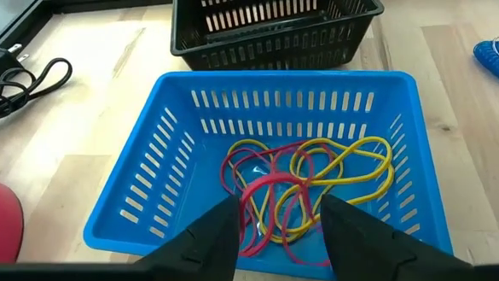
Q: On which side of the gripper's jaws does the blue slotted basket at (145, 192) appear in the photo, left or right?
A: Left.
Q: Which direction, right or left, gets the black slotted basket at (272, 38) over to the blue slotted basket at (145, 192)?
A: Left.
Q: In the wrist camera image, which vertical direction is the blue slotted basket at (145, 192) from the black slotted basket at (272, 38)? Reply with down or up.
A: Down.
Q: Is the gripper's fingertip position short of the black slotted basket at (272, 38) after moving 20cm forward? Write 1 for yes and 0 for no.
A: 0
